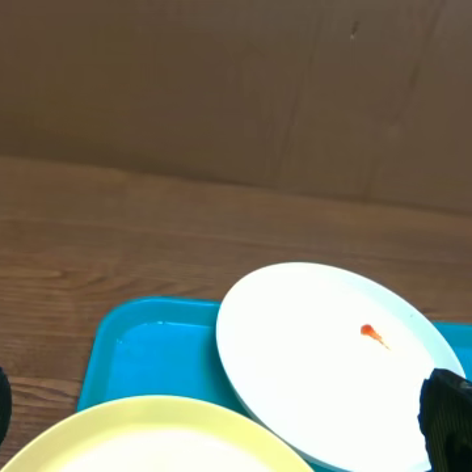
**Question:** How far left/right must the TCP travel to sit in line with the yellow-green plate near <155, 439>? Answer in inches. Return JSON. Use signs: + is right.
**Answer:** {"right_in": -1.3}

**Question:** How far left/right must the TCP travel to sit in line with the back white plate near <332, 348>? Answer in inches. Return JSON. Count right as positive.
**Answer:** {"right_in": 3.7}

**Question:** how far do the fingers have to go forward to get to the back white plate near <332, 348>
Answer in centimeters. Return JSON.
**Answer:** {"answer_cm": 20.0}

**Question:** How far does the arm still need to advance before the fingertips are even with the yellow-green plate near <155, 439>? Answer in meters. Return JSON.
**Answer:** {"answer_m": 0.091}

